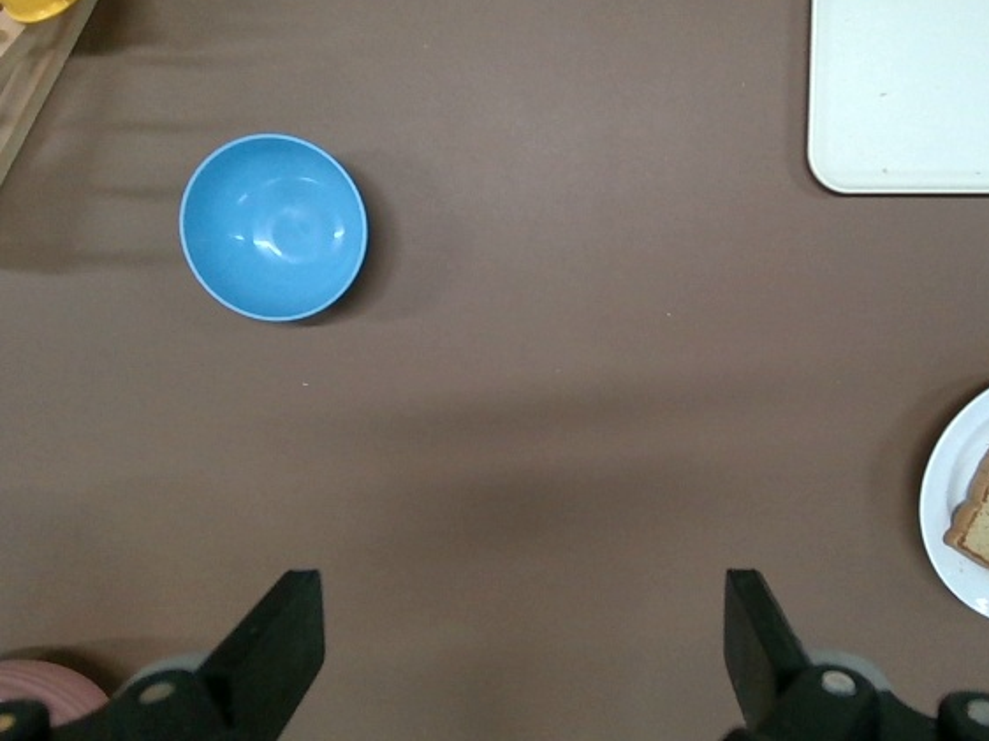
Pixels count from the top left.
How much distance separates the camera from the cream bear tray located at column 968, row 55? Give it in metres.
Depth: 0.543 m.
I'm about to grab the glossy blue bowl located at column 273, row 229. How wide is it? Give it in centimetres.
13.3 cm, roughly.
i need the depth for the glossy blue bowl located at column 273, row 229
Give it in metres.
0.528 m, roughly.
